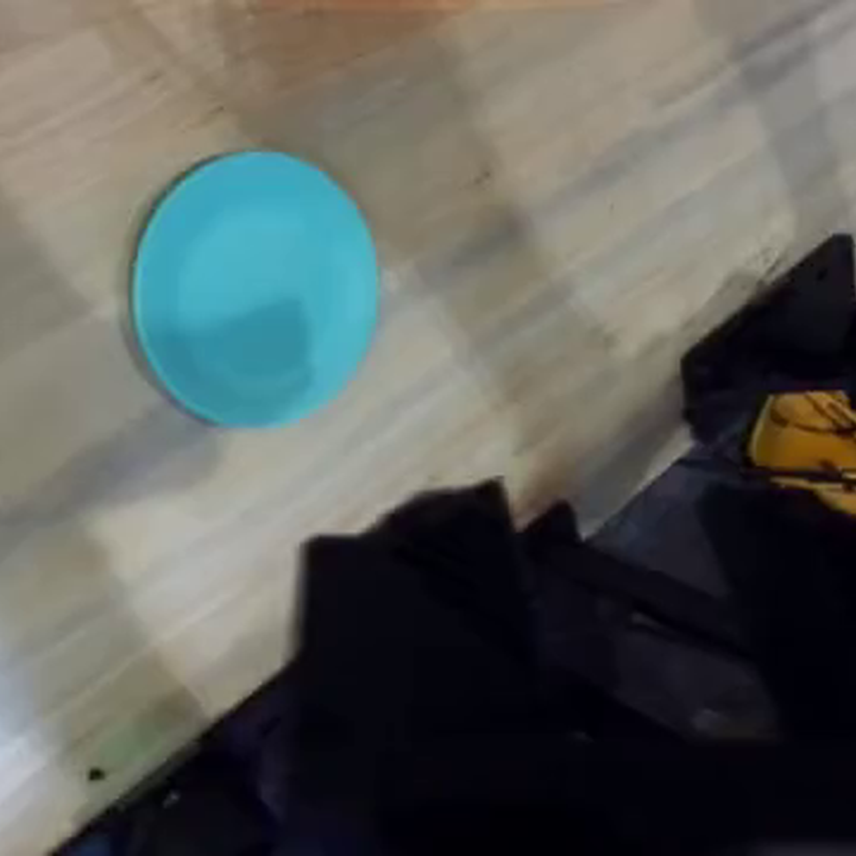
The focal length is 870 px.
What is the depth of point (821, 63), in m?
0.59
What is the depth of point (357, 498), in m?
0.43
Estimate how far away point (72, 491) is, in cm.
34.5
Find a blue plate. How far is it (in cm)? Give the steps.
Location: (257, 250)
Edge pixels: (255, 153), (255, 424)
Size in the image = 424 - 153 = 271 px
Physical size ≈ 11.3 cm
Depth = focal length × physical size / size in the image = 870 × 11.3 / 271 = 36.3 cm
